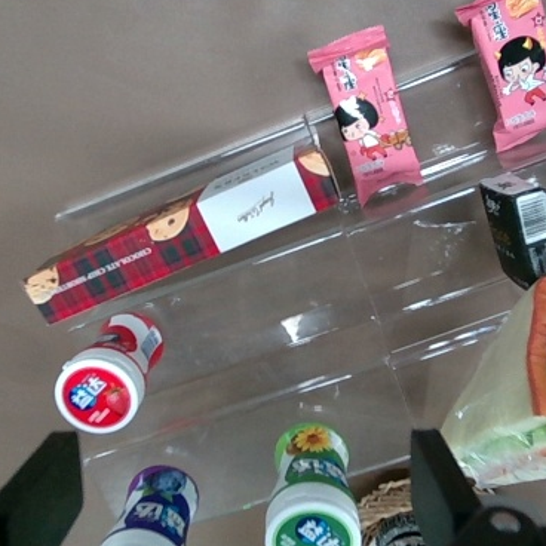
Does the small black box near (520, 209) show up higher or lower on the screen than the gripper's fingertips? higher
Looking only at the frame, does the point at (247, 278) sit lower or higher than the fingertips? higher
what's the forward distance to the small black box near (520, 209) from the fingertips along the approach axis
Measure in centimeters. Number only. 20.7
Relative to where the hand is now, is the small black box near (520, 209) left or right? right
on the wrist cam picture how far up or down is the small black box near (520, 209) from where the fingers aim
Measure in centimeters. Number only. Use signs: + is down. -4.6
